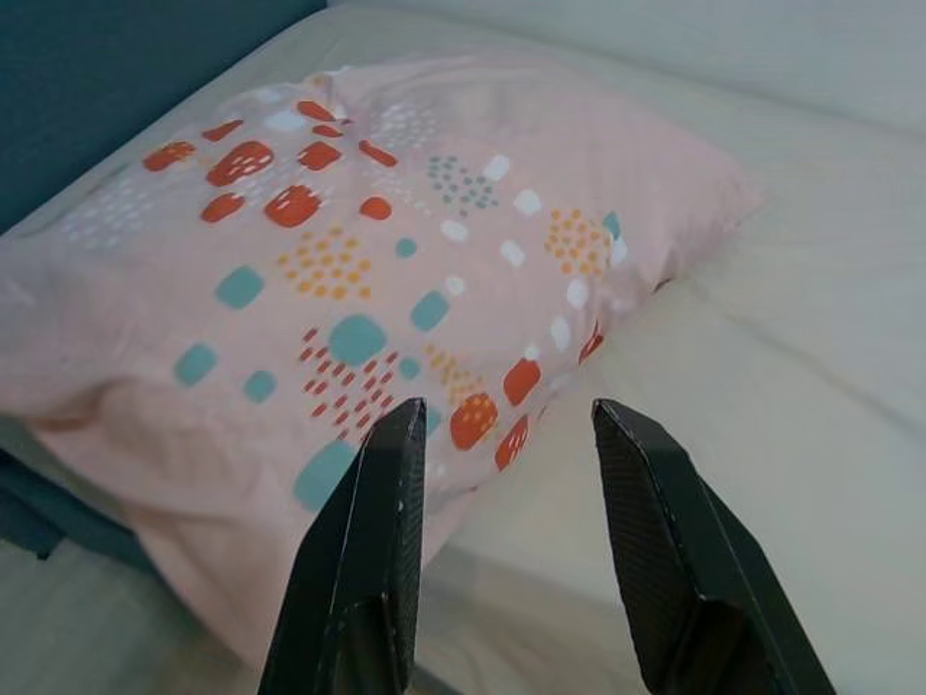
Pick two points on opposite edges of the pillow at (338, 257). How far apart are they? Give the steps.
Physical size ≈ 33.3 cm
Opposite edges: (207, 121), (523, 448)
Apparent size = sqrt((523 - 207)^2 + (448 - 121)^2) = 455 px
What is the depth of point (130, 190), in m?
0.384
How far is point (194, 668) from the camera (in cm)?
80.1
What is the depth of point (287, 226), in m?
0.360
